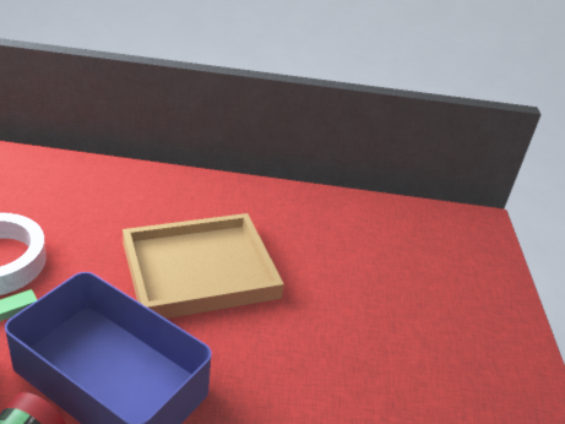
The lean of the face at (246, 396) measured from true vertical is 90 deg.
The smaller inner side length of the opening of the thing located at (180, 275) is 10.4 centimeters.
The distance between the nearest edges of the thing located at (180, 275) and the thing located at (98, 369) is 1.7 centimeters.
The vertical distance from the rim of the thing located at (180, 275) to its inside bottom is 1.3 centimeters.
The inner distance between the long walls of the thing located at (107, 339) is 9.0 centimeters.
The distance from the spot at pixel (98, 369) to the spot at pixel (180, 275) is 13.3 centimeters.
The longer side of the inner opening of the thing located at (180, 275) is 12.7 centimeters.
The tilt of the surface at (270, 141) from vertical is 0 deg.
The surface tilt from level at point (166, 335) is 90 deg.
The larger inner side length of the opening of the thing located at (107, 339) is 15.1 centimeters.
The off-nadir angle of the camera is 54 deg.
